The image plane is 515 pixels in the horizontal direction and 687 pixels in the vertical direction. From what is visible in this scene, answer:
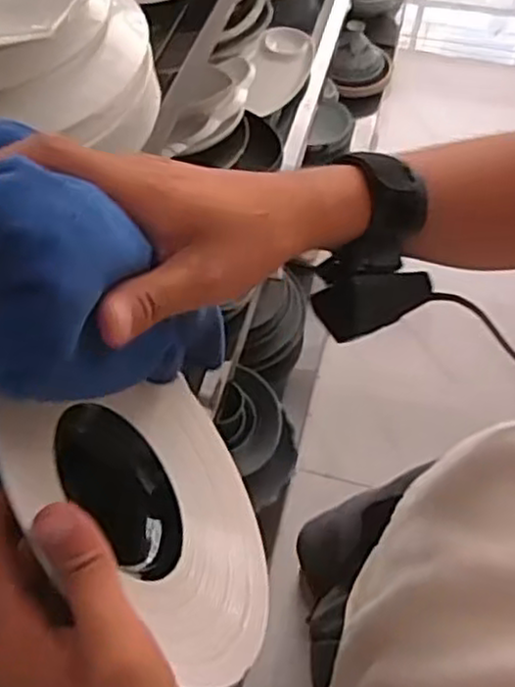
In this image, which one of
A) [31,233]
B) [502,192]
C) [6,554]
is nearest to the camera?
[31,233]

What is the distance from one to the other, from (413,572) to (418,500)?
7.8 centimetres

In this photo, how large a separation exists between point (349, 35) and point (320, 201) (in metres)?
1.81

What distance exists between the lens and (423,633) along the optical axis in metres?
0.35

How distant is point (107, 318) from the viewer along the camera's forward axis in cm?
25.4

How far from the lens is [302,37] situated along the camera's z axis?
51.22 inches

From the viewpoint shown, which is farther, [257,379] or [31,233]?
[257,379]

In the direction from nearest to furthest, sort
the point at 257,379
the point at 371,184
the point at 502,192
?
the point at 371,184, the point at 502,192, the point at 257,379

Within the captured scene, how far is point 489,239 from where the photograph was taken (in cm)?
41.5

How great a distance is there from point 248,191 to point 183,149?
0.68 metres

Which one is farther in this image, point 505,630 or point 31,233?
point 505,630

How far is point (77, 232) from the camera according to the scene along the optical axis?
226mm

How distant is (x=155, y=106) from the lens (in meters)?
0.68

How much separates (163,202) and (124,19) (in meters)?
0.54

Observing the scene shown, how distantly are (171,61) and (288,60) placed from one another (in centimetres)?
47.9

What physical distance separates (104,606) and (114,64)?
58.2 cm

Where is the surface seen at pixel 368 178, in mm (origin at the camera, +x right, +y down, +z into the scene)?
(54, -82, 333)

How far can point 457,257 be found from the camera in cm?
41.7

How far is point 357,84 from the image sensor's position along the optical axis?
1.89m

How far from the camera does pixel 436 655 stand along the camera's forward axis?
13.15 inches

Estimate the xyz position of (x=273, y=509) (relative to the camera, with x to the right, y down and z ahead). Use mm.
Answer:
(25, 264, 1206)

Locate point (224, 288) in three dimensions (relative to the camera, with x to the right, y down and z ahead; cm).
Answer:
(-1.4, -2.5, 29.2)

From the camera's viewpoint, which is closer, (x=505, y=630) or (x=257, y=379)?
(x=505, y=630)
